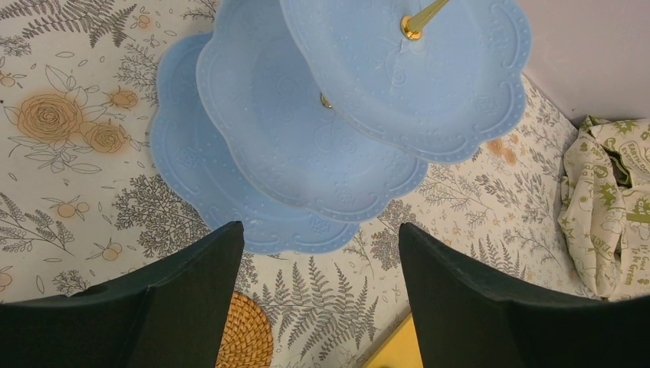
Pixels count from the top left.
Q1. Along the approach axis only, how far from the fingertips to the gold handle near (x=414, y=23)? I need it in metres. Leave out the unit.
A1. 0.10

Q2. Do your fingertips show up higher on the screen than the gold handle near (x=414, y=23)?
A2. no

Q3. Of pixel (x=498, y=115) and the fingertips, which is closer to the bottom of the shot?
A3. the fingertips

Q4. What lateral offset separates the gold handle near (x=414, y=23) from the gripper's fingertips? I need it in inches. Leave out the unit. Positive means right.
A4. +2

